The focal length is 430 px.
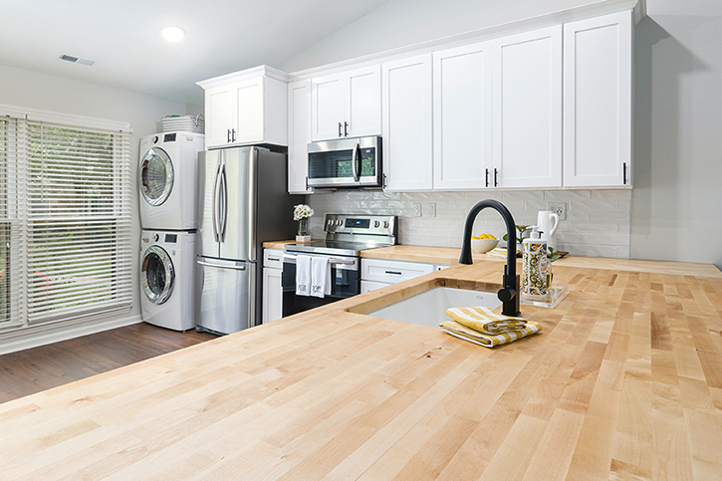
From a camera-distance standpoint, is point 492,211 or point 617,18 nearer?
point 617,18

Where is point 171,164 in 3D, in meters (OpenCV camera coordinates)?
(-1.81, -0.74, 4.15)

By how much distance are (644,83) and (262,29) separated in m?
2.95

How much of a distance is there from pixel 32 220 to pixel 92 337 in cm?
118

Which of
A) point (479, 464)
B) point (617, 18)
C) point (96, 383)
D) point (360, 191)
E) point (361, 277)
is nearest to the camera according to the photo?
point (479, 464)

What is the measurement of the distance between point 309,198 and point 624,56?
9.36 feet

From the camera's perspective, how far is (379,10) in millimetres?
3660

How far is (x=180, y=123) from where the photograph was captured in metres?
4.41

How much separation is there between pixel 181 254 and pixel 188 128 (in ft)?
4.26

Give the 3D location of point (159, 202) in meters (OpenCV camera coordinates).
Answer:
(-1.96, -0.38, 4.26)

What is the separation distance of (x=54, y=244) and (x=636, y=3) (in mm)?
4906

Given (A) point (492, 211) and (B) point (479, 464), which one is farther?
(A) point (492, 211)

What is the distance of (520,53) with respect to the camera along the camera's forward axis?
269 cm

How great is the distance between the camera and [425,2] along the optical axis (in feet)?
11.2

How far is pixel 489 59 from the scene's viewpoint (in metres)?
2.81

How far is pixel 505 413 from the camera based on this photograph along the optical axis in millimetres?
704

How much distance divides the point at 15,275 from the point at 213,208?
1706 mm

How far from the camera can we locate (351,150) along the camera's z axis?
3.48 m

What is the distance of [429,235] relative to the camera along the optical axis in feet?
11.6

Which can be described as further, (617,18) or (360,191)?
(360,191)

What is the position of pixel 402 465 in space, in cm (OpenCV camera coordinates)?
(5, 29, 57)

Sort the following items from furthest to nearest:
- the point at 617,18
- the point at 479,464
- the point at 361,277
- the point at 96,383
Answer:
the point at 361,277 → the point at 617,18 → the point at 96,383 → the point at 479,464

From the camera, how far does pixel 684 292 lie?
164 cm
